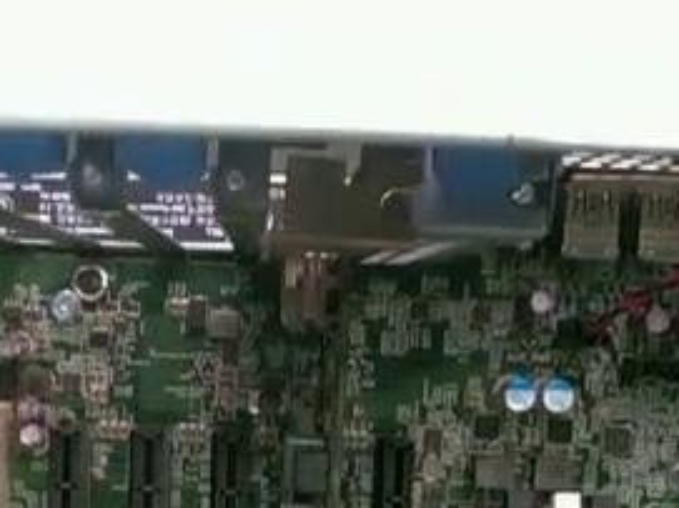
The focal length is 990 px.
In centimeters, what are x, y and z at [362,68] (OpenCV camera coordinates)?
(0.2, -1.8, 10.2)

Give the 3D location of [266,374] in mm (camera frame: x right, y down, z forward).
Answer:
(-18, 31, 249)

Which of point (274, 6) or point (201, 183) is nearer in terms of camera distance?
point (274, 6)

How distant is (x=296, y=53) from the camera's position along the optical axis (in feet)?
0.33

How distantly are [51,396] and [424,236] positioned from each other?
13.7cm

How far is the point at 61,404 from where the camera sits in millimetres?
244

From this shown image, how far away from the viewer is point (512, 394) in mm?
244

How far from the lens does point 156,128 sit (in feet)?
0.33

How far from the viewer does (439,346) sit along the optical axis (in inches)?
9.93

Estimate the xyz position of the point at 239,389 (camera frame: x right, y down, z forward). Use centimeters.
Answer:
(-2.5, 3.4, 24.8)

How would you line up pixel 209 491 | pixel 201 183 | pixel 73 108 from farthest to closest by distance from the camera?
pixel 209 491 → pixel 201 183 → pixel 73 108

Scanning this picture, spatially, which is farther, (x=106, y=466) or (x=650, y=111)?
(x=106, y=466)

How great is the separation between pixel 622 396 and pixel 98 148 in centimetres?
16.5

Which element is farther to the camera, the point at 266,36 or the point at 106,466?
the point at 106,466

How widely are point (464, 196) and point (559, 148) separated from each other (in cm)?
3.4

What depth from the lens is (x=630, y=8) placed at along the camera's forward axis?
0.342 feet

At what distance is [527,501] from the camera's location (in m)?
0.23

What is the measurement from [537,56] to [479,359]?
0.516 feet

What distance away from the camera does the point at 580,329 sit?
9.73 inches

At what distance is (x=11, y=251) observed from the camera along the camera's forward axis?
0.800 ft

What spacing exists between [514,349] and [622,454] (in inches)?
1.51

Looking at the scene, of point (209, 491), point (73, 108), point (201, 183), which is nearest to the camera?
point (73, 108)

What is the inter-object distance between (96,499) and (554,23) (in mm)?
183
